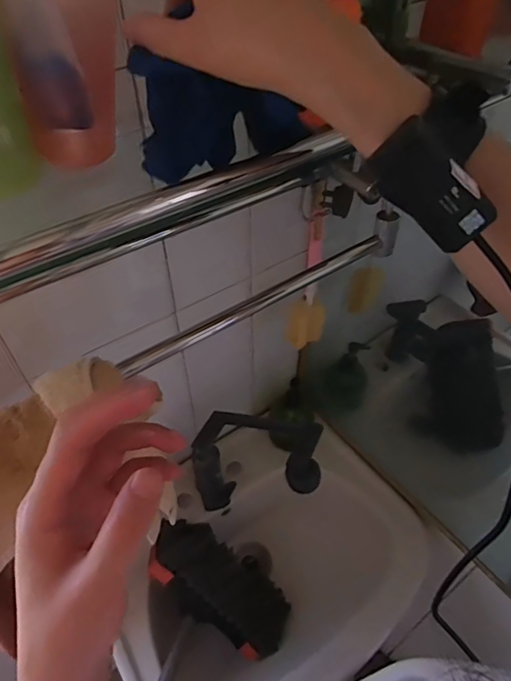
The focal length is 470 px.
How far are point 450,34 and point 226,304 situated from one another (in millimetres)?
413

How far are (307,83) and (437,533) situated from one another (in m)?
0.767

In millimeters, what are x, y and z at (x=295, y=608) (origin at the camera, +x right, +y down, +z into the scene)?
(70, 472, 832)

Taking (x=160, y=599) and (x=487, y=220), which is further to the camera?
(x=160, y=599)

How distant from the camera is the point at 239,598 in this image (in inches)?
29.57

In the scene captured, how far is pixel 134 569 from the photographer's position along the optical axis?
2.363 ft

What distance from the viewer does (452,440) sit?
108.6cm

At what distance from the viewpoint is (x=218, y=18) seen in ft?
0.843

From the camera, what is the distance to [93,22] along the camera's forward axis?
335 millimetres

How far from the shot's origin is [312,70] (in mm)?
250

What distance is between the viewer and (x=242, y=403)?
2.853ft

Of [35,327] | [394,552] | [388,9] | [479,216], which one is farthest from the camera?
[394,552]

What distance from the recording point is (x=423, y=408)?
1.087 m

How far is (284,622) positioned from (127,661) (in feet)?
0.899

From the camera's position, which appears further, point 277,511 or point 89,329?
point 277,511

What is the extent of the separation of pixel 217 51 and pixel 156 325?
42.3cm

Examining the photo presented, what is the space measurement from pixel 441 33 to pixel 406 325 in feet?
1.963

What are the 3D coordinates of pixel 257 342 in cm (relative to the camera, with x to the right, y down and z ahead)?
(0.3, 0.3, 79.9)

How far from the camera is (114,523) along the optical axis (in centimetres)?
21.8

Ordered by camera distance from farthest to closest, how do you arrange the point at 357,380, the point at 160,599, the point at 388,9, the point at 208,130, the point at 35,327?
the point at 357,380, the point at 160,599, the point at 35,327, the point at 388,9, the point at 208,130

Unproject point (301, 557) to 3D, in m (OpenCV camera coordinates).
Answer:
(0.084, 0.397, 0.863)

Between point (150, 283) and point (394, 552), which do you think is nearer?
point (150, 283)

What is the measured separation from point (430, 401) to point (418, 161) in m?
0.927
